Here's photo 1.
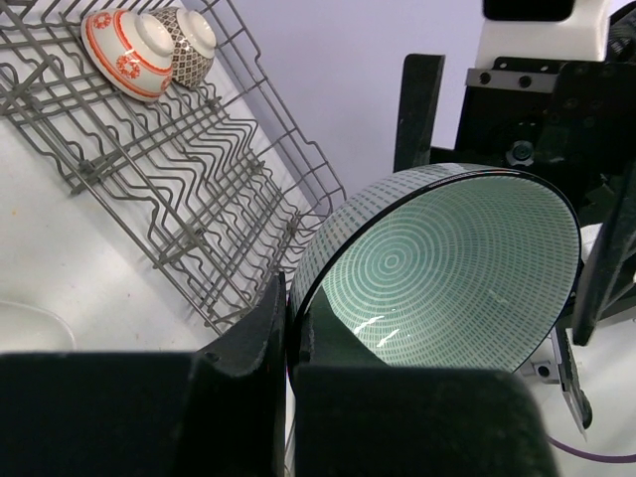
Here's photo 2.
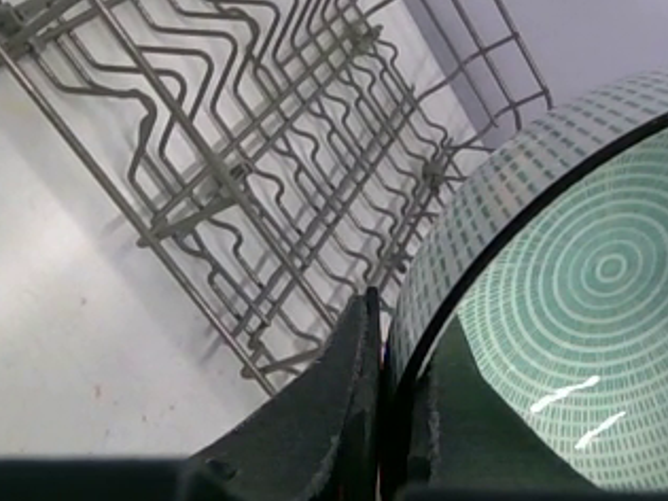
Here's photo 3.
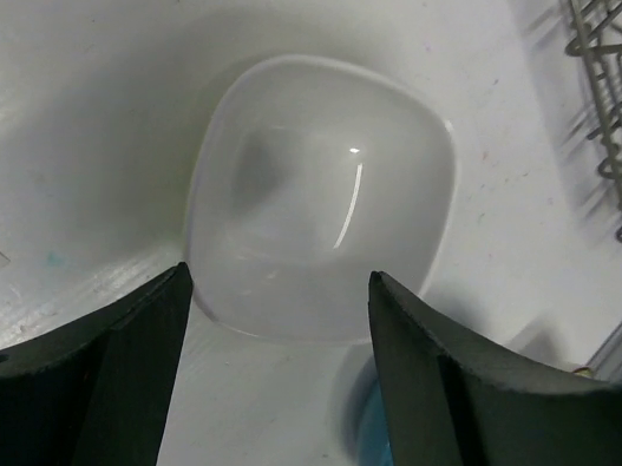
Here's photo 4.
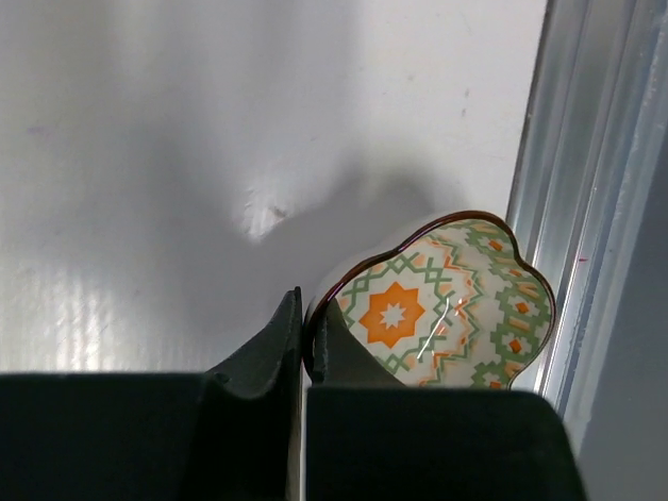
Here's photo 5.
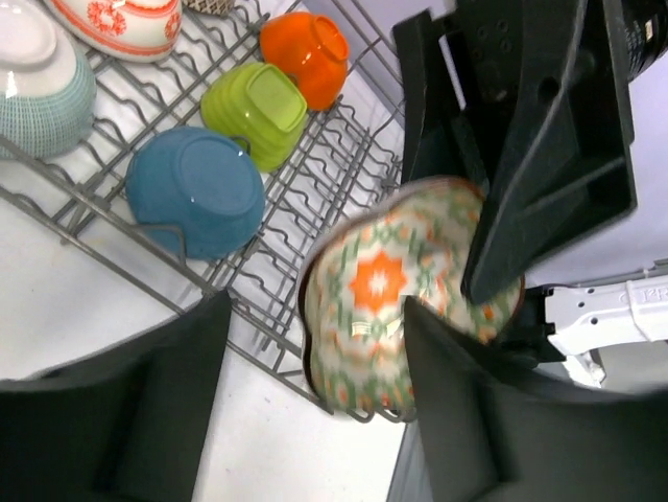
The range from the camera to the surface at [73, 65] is 268 mm.
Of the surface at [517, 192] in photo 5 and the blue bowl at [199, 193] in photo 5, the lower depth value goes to the surface at [517, 192] in photo 5.
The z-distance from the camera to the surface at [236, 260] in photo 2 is 483 mm.
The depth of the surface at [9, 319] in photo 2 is 369 mm.
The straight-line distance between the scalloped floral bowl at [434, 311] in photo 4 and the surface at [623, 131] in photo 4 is 141 mm.
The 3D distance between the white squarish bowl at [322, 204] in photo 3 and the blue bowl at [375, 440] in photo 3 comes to 129 mm.
